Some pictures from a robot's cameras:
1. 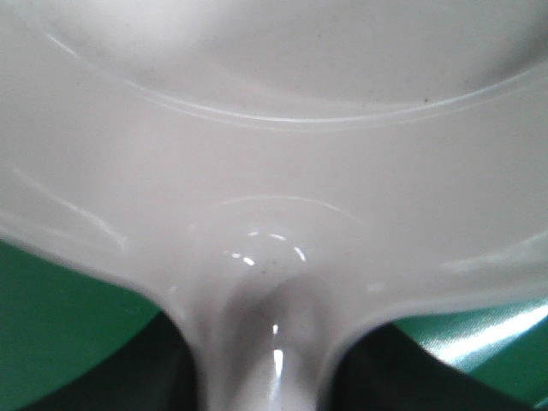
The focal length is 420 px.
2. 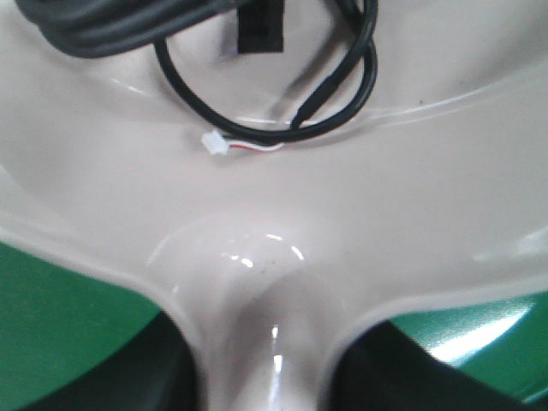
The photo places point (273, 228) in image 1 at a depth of 4.1 inches.
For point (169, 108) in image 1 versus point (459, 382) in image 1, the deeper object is point (169, 108) in image 1.
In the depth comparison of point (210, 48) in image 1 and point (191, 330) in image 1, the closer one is point (191, 330) in image 1.
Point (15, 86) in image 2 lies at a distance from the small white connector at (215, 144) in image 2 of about 2.2 inches.
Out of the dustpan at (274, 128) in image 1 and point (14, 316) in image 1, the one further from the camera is point (14, 316) in image 1.
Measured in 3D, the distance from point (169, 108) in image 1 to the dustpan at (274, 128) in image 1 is 1.1 inches.
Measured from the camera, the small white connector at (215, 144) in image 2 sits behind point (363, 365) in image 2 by 2.3 inches.
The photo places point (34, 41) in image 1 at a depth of 4.3 inches.
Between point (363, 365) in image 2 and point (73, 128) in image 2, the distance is 3.9 inches.
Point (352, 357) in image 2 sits 3.1 inches from the camera.
